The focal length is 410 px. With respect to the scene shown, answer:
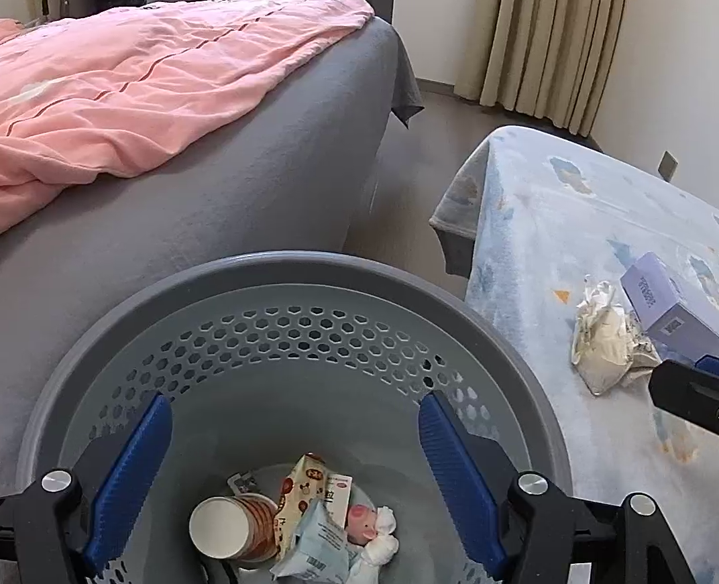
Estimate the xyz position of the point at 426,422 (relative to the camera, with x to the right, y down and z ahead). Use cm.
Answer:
(2.0, 3.7, 11.4)

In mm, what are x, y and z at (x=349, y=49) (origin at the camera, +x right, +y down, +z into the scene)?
(-4, -435, 654)

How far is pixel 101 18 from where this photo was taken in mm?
729

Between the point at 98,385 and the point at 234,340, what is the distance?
3.99 inches

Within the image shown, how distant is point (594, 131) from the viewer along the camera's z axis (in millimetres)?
1685

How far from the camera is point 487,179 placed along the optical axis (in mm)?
459

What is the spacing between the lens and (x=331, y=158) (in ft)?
1.668

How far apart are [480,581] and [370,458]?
0.196 m

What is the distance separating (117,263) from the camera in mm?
227

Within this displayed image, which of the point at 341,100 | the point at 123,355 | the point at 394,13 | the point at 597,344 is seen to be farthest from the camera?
the point at 394,13

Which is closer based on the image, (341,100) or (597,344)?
(597,344)

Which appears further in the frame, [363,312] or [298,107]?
[298,107]

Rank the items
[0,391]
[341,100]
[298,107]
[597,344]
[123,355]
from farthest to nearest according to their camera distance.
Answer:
[341,100] > [298,107] > [597,344] > [123,355] > [0,391]

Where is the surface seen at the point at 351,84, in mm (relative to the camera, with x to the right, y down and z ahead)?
(-3, -321, 586)

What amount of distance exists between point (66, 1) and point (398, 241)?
1706 mm

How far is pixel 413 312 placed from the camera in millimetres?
248

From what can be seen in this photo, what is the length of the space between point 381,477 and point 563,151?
46.0 cm

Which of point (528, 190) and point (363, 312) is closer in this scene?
point (363, 312)

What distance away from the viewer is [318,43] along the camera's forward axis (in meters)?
0.566

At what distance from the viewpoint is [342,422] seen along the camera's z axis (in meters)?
0.341

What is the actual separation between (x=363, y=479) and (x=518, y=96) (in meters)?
1.906

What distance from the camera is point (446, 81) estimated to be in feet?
6.076

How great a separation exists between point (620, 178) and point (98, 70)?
0.665 metres
